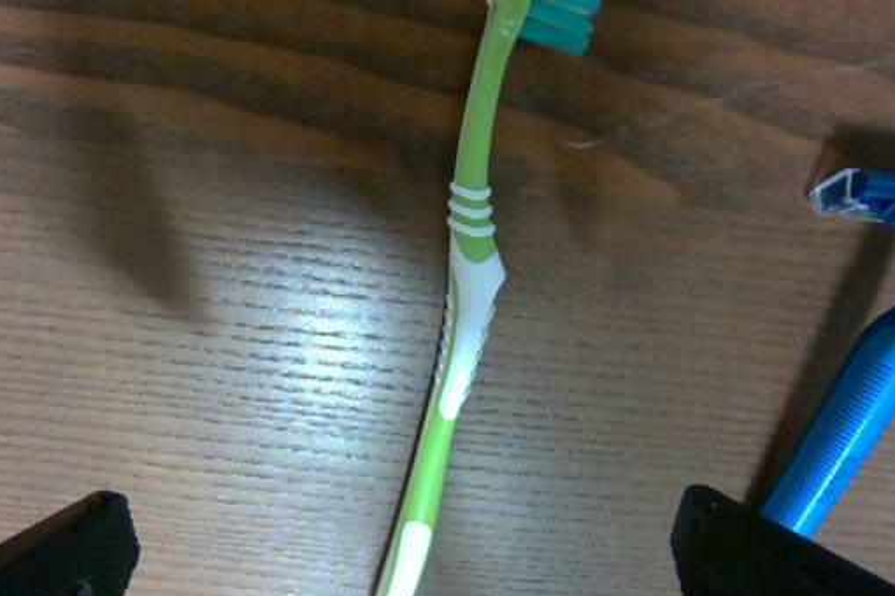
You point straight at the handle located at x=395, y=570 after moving 0 centimeters to the right and 5 centimeters down.
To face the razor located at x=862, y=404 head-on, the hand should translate 10 centimeters to the right and 0 centimeters up.
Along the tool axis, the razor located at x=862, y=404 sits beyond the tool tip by 3 centimeters.
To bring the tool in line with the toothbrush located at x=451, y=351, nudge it right.
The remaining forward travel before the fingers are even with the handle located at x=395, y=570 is 3 centimeters.
